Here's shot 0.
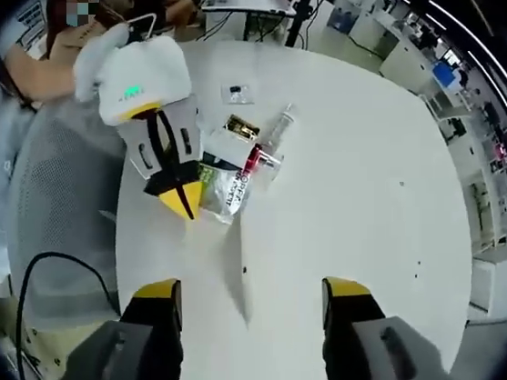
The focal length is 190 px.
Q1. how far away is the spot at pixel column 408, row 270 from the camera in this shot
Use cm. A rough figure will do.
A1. about 29 cm

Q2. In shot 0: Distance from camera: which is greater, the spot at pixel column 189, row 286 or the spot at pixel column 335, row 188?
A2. the spot at pixel column 335, row 188

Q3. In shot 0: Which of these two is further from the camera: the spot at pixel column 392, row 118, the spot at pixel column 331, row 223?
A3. the spot at pixel column 392, row 118

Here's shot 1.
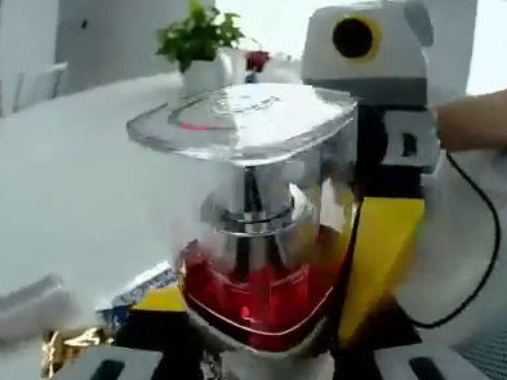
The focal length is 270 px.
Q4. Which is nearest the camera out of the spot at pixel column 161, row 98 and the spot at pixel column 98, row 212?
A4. the spot at pixel column 98, row 212

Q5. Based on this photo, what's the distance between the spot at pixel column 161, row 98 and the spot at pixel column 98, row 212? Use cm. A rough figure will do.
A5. about 68 cm

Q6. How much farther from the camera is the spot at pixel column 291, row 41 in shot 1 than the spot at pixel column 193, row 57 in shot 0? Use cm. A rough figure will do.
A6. 168 cm

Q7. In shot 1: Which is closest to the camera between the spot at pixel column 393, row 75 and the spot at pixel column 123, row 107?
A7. the spot at pixel column 393, row 75

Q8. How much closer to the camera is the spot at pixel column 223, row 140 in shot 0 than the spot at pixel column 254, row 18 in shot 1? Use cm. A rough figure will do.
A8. 177 cm

